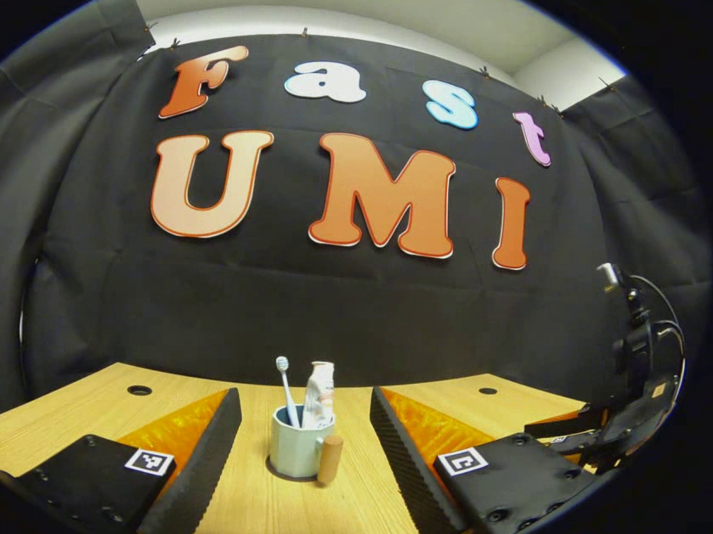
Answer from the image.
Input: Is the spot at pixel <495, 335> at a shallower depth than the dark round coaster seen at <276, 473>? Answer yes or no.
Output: No
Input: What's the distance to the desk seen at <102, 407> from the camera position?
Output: That's 234 mm.
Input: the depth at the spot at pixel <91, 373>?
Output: That's 386 mm.
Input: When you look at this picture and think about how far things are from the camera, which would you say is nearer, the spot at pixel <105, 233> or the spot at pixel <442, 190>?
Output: The spot at pixel <105, 233> is nearer the lens.
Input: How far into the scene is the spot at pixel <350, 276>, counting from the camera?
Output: The spot at pixel <350, 276> sits about 617 mm away.
